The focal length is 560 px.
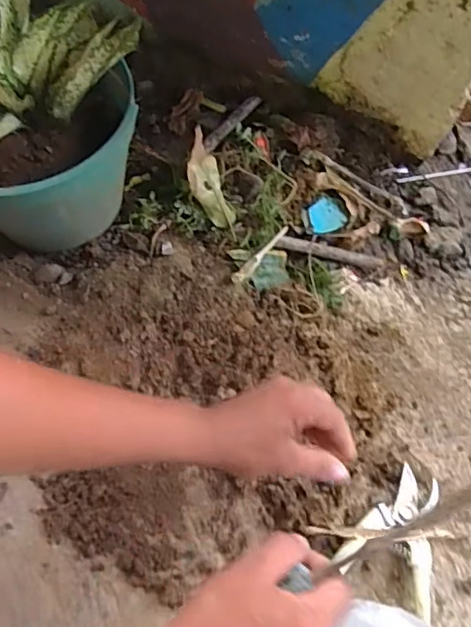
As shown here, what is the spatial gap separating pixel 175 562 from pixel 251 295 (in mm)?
276

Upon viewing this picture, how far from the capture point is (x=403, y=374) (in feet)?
2.106

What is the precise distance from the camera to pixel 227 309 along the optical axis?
63.1cm

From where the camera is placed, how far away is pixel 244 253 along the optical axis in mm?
664

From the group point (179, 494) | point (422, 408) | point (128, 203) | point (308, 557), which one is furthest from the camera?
point (128, 203)

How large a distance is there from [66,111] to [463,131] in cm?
58.4

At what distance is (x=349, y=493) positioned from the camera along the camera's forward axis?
0.569 meters

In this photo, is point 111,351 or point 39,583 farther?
point 111,351

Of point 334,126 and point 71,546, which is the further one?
point 334,126

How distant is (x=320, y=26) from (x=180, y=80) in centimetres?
22.2

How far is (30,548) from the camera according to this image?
53.2cm

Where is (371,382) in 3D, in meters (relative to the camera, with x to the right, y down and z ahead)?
(0.148, 0.071, 0.632)

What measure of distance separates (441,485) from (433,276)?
262mm

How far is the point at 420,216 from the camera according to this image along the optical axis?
2.513ft

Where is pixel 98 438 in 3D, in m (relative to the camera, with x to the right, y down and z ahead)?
(-0.088, 0.077, 0.373)

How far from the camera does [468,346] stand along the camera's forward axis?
26.36 inches

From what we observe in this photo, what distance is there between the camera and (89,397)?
0.368 metres

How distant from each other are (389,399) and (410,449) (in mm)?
53

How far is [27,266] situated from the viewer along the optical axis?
2.104ft

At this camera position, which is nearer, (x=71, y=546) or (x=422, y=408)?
(x=71, y=546)

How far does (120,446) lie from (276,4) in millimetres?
523

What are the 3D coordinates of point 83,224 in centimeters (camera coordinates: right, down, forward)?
(-16.7, -9.9, 60.6)

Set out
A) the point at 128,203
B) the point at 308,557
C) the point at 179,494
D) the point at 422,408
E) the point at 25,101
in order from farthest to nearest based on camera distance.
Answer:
the point at 128,203 → the point at 422,408 → the point at 179,494 → the point at 25,101 → the point at 308,557
